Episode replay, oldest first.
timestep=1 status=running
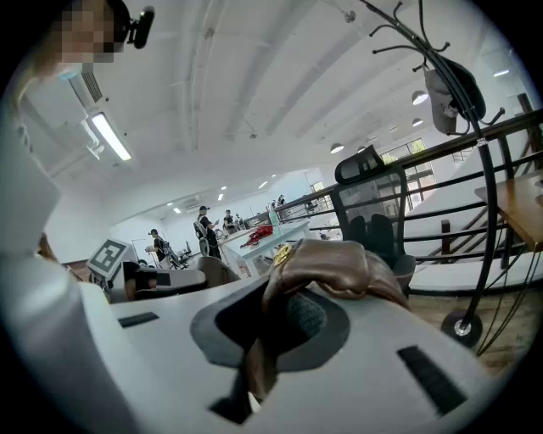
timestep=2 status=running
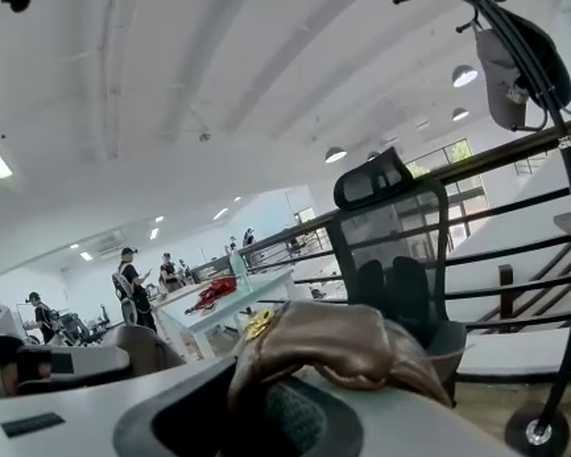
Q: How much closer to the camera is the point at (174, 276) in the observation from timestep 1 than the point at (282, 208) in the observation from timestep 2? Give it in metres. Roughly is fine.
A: 6.3m
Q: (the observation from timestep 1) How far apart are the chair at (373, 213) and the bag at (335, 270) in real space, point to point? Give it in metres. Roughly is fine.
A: 0.8m
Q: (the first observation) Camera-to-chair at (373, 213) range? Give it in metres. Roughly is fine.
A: 0.6m
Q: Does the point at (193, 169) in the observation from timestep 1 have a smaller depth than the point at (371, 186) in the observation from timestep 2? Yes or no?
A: no
